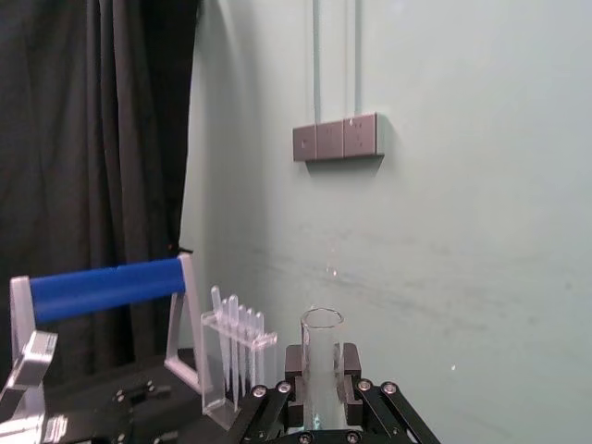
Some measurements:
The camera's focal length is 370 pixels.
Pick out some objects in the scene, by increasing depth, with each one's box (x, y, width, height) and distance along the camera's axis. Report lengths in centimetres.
- clear test tube: [254, 312, 12, 73]; 55.1 cm
- clear test tube: [238, 304, 10, 92]; 58.3 cm
- clear test tube: [228, 294, 12, 118]; 59.6 cm
- clear test tube rack: [199, 287, 79, 143]; 61.8 cm
- clear test tube: [211, 286, 19, 103]; 63.0 cm
- wall socket panel: [293, 113, 89, 49]; 77.0 cm
- black curtain: [0, 0, 199, 384]; 97.1 cm

